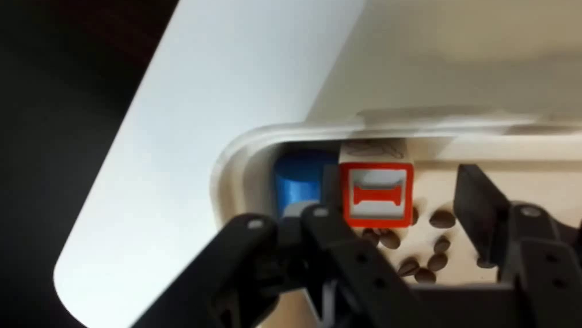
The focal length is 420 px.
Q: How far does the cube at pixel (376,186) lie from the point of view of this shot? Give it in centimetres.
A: approx. 16.8 centimetres
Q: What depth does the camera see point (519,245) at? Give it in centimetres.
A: approx. 9.8 centimetres
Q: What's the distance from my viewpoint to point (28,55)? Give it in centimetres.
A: approx. 51.7 centimetres
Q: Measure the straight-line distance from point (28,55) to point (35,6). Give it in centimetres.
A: approx. 7.1 centimetres
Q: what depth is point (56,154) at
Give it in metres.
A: approx. 0.541 metres
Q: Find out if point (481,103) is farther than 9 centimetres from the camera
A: yes
